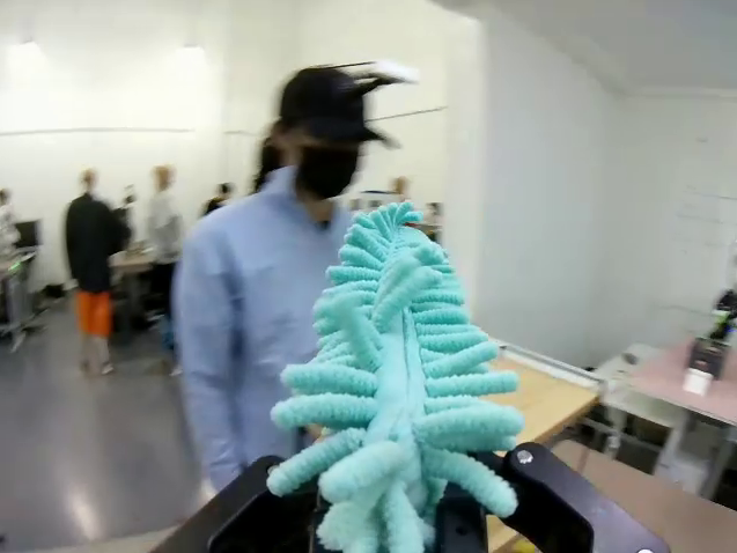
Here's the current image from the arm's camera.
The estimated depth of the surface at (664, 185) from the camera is 2.68 meters.
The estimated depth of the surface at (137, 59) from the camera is 4.75 meters.
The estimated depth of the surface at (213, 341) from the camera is 0.70 meters.
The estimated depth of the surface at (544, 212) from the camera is 2.41 meters.
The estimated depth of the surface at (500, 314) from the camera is 2.28 meters.
